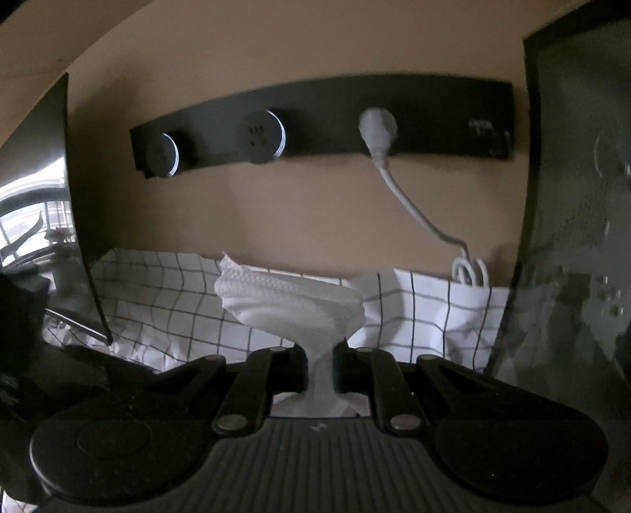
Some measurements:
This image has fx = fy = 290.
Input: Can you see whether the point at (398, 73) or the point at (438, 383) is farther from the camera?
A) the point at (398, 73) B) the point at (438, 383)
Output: A
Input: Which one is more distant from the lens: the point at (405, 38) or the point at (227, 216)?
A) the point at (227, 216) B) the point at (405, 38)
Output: A
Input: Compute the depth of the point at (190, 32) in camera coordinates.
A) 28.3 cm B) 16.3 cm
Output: A
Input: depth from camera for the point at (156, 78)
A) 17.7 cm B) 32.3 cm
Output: B
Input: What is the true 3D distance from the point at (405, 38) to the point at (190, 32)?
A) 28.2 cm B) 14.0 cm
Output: A
